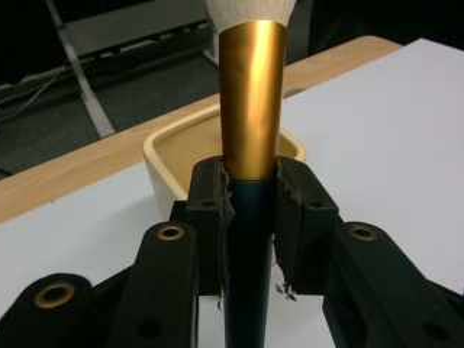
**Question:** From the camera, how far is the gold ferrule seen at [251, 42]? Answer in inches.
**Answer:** 3.2

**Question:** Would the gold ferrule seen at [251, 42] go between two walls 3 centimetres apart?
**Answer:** yes

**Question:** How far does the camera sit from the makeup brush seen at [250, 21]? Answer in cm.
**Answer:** 8.2

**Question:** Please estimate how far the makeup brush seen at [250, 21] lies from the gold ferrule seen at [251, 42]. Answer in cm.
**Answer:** 0.6

